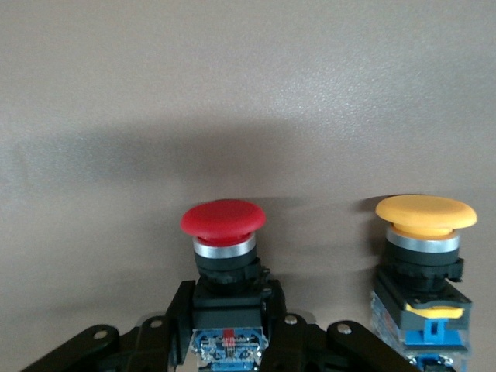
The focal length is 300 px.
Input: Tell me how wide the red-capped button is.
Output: about 37mm
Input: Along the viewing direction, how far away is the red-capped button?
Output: about 132mm
